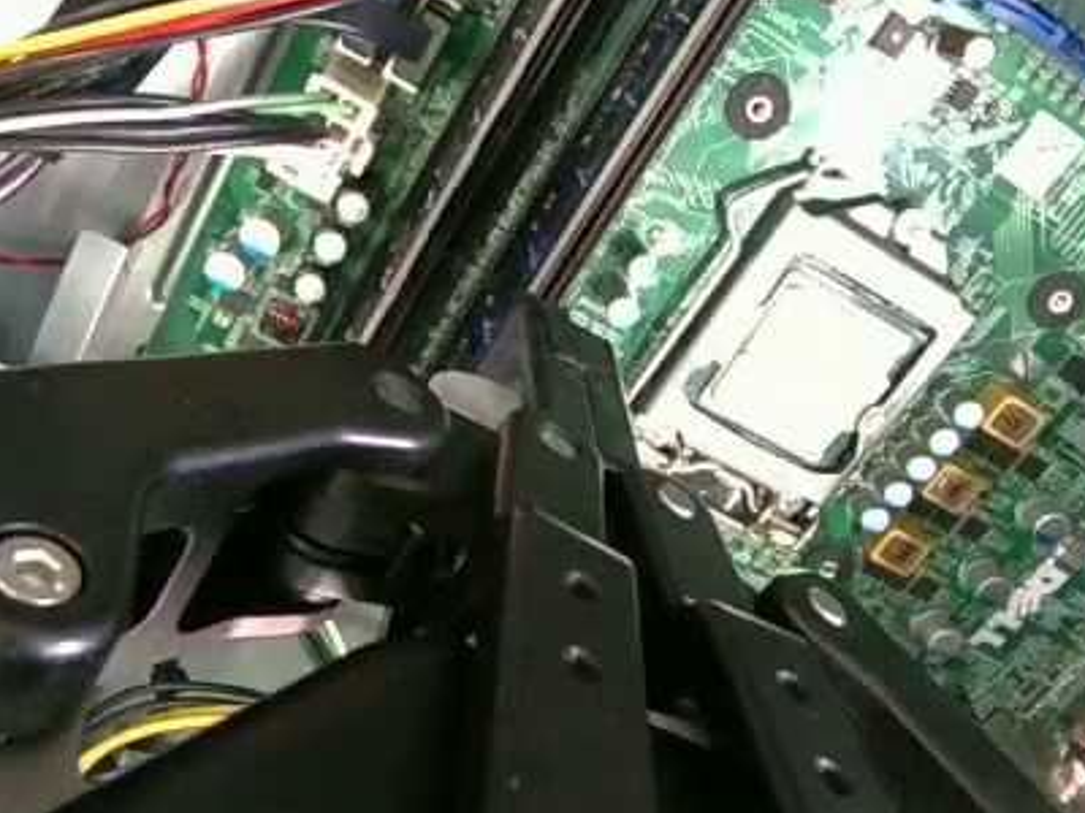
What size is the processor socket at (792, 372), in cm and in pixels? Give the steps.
True size ~ 5.5 cm
Opposite edges: (725, 468), (883, 245)
Size in pixels = sqrt((883 - 725)**2 + (468 - 245)**2) = 273 px
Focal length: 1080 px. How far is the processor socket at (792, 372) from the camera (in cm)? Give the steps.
Distance = focal length * true size / size in pixels = 1080 * 5.5 / 273 = 21.8 cm
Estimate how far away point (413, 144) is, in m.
0.200
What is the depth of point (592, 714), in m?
0.080
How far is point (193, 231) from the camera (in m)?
0.213
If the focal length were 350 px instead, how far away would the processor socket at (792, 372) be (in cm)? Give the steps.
Distance = focal length * true size / size in pixels = 350 * 5.5 / 273 = 7.1 cm
